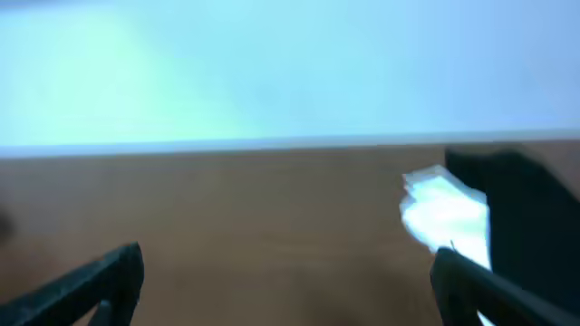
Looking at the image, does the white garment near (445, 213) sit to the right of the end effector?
yes
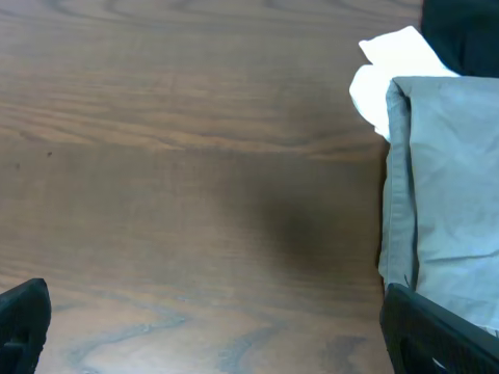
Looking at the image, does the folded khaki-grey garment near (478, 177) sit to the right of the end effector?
yes
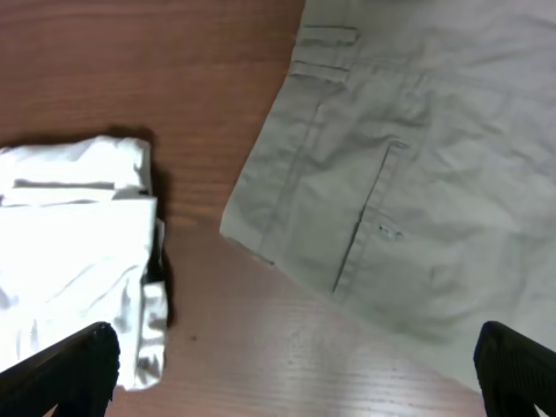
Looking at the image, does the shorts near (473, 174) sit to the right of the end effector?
yes
